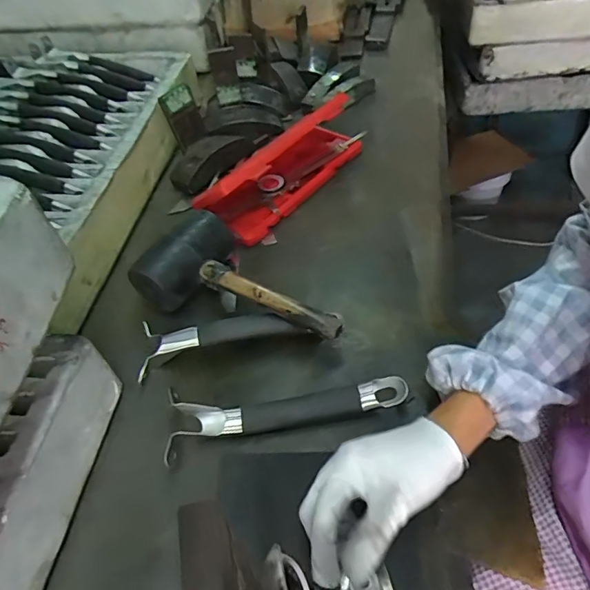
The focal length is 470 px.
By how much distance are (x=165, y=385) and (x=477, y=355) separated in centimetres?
30.5

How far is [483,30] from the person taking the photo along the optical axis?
1.082 meters

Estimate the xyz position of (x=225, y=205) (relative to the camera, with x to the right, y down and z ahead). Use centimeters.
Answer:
(-9.1, -11.6, 61.8)

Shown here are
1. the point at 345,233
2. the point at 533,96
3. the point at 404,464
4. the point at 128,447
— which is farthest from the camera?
the point at 533,96

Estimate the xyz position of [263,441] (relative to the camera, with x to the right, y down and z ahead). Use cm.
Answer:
(-2.8, 13.3, 43.0)

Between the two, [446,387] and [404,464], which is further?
[446,387]

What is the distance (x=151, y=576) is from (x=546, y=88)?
132.0cm

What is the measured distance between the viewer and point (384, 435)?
1.187 feet

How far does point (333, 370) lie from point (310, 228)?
0.218m

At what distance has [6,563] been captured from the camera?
1.053ft

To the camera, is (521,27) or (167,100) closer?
(167,100)

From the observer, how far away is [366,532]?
308 mm

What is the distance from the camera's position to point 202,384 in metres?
0.476

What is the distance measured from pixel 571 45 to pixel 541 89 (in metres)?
0.106

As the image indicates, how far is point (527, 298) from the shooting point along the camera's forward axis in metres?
0.381

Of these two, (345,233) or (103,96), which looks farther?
(103,96)

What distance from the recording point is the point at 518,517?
40.2cm

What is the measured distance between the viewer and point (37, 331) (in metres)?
0.323

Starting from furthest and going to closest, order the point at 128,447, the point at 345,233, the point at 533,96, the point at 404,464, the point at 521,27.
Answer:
the point at 533,96 > the point at 521,27 > the point at 345,233 > the point at 128,447 > the point at 404,464

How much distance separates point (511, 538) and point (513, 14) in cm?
110.4

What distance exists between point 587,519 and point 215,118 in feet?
2.249

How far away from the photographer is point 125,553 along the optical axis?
0.386m

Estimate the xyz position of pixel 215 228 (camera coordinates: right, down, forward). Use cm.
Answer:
(-9.2, -7.7, 54.9)
